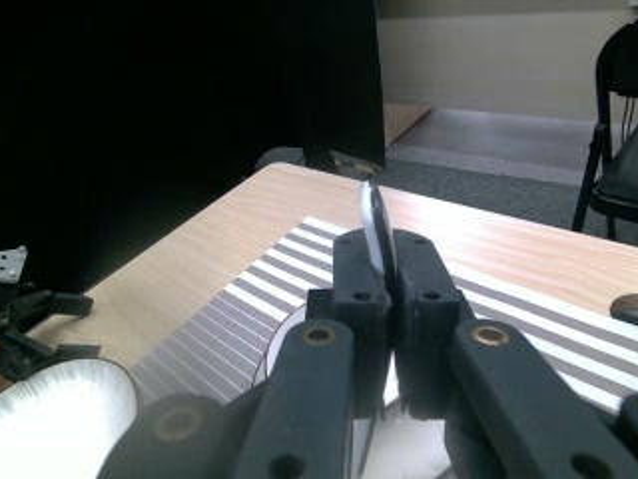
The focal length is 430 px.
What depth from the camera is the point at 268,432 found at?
0.168 feet

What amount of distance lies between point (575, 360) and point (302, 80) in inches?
57.99

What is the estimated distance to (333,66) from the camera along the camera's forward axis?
1.485 metres

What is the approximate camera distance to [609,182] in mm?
830

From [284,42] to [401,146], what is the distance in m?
0.752

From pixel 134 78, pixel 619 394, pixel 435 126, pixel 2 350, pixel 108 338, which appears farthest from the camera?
pixel 435 126

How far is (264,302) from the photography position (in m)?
0.468

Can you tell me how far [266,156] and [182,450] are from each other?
1.848 metres

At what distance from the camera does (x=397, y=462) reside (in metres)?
0.298

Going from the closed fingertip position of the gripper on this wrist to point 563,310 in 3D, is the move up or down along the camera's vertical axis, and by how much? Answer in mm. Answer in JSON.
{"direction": "down", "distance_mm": 54}

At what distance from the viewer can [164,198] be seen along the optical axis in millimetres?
1517

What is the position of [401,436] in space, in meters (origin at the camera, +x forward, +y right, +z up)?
(0.314, 0.061, -0.144)

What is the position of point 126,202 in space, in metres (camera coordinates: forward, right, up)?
(1.407, -0.611, 0.118)

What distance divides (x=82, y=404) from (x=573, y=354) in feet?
1.397

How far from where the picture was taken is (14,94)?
108.5cm

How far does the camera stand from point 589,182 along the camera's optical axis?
0.878 m

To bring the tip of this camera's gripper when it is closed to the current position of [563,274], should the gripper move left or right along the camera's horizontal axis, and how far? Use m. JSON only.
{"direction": "right", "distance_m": 0.217}

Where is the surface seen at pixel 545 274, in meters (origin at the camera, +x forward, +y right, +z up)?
(0.402, 0.217, -0.033)

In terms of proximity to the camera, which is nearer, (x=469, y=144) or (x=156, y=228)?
(x=156, y=228)

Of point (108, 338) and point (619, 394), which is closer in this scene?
point (619, 394)

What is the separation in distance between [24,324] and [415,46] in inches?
61.40

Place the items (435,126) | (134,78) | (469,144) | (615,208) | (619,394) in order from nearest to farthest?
1. (619,394)
2. (615,208)
3. (134,78)
4. (469,144)
5. (435,126)

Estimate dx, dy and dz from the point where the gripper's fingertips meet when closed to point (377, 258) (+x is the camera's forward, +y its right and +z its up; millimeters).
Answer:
(-20, -2, 4)

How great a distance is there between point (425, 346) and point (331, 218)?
0.483m

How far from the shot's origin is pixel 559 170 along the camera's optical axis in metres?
1.589

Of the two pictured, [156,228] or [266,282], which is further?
[156,228]

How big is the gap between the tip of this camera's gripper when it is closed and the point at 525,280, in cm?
34.6
